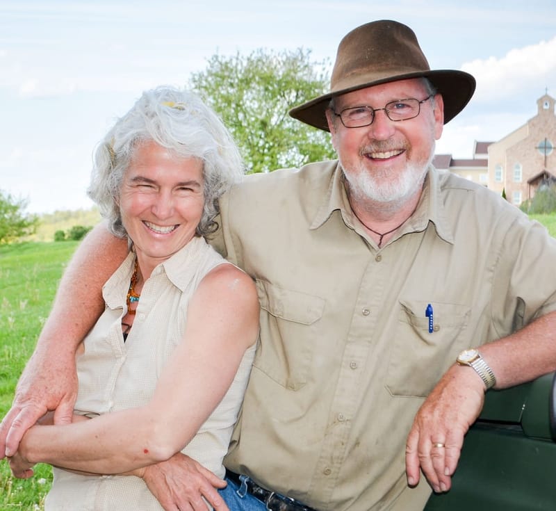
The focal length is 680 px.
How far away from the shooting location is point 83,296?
2.64m

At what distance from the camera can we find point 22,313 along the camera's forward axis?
24.7 ft

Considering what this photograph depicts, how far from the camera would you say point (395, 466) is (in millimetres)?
2436

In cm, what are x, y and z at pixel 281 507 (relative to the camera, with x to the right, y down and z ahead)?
(1, 92, 248)

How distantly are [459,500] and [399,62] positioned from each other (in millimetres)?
1600

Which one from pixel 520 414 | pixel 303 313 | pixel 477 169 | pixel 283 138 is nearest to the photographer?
pixel 520 414

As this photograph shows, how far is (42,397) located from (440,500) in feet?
4.61

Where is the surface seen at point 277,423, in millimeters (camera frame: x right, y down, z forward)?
(-1, 609, 2457)

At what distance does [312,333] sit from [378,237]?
470 mm

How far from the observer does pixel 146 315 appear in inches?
94.8

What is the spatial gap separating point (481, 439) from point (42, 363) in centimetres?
153

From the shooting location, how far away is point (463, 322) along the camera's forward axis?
2428mm

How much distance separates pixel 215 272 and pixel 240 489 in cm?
82

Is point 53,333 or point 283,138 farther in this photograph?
point 283,138

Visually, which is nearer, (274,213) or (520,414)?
(520,414)

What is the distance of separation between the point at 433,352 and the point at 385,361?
0.17 meters

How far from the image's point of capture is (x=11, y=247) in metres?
17.2

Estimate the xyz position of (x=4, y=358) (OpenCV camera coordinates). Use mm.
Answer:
(-2316, 871, 5746)

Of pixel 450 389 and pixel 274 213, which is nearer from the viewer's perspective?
pixel 450 389

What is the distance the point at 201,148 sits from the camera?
240cm

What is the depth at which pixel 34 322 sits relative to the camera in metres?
6.87

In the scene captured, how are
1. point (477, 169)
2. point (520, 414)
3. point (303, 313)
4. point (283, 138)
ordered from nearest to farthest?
1. point (520, 414)
2. point (303, 313)
3. point (283, 138)
4. point (477, 169)

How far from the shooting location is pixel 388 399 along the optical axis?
7.87 ft
